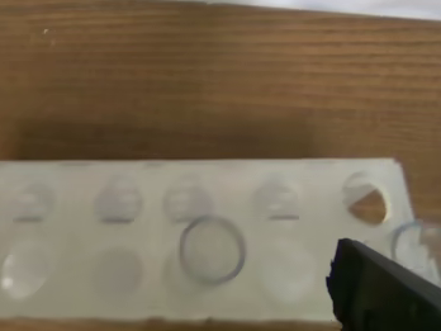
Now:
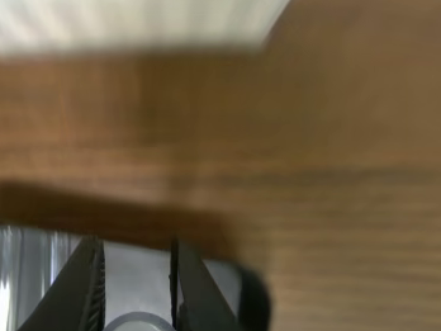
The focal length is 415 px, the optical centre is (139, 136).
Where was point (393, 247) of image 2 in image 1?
out of view
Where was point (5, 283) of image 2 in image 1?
out of view
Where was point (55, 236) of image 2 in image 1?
out of view
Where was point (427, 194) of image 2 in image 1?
out of view
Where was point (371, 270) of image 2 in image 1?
out of view
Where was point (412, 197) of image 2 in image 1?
out of view
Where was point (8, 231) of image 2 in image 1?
out of view
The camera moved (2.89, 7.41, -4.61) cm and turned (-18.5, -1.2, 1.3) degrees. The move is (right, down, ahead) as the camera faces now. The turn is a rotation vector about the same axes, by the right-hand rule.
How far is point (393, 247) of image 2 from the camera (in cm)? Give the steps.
Same point in image 1: out of view, so can't triangulate
Estimated depth ≈ 25.2 cm
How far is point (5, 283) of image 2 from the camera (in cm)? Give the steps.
Same point in image 1: out of view, so can't triangulate
Estimated depth ≈ 26.5 cm
